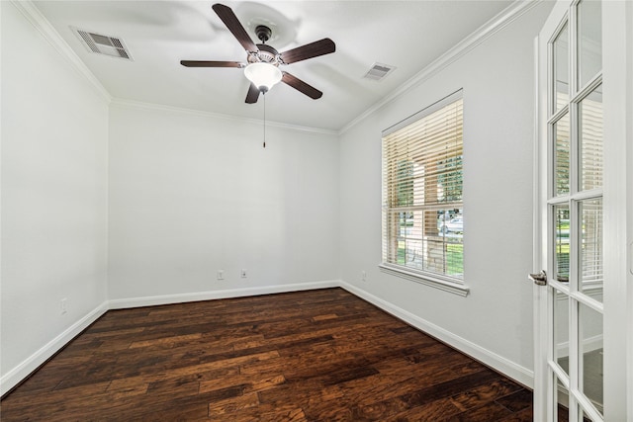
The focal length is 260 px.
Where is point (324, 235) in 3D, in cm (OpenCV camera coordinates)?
(14, 42, 439)

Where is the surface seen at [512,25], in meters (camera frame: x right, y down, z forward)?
(1.44, -1.36, 1.90)

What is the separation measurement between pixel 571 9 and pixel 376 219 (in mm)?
2649

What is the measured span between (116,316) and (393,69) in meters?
4.18

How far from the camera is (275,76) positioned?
6.77 ft

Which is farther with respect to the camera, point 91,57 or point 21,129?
point 91,57

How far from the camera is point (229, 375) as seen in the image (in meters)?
1.94

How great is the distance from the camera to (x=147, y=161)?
347 centimetres

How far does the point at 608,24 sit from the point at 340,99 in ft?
8.98

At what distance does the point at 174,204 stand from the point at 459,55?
3.70m

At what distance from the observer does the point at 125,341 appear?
2471 mm

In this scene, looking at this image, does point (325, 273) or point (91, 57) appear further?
point (325, 273)

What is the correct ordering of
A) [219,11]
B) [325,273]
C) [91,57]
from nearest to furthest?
[219,11], [91,57], [325,273]

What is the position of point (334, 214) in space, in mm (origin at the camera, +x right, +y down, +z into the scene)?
(314, 68, 4461)

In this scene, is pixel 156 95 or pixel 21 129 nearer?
pixel 21 129

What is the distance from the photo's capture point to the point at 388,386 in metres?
1.80

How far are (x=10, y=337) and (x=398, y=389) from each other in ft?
8.80

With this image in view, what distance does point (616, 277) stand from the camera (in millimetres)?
725

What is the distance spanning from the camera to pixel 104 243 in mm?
3201

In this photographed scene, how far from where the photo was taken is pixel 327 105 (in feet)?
11.4

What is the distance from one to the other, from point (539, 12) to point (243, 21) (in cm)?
208

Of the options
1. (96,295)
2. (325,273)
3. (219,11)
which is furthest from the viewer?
(325,273)

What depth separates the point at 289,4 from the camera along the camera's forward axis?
184 centimetres
